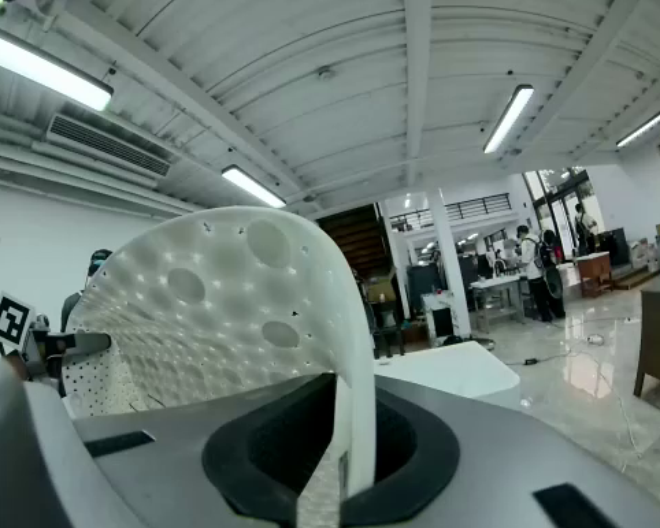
the surface at column 362, row 214 vs the surface at column 166, row 173, which is further away
Answer:
The surface at column 362, row 214.
i need the depth for the surface at column 392, row 181
Report lengths in m. Round it.
Answer:
3.4 m.
Who's farther from the camera here, the surface at column 232, row 118 or the surface at column 426, row 337?
Answer:
The surface at column 426, row 337.
Could you work out the distance between the surface at column 232, row 118 and the surface at column 375, row 147? Report lengths in m. Round it.
Answer:
1.7 m.
Determine whether the surface at column 375, row 147 is located at a distance greater than 5 m from the camera.
Answer:
Nope.
